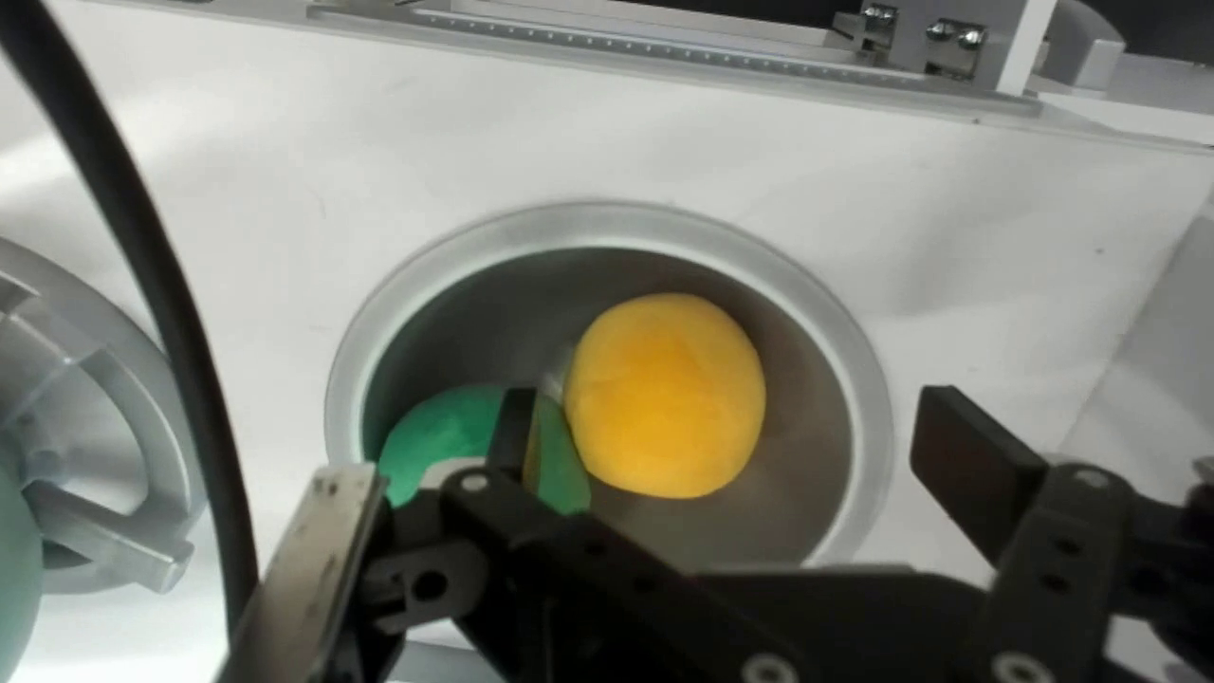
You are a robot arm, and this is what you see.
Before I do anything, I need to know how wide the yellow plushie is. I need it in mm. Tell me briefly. Close to 56 mm.
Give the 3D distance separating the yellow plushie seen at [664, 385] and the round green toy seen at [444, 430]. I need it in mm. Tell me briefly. It comes to 63 mm.
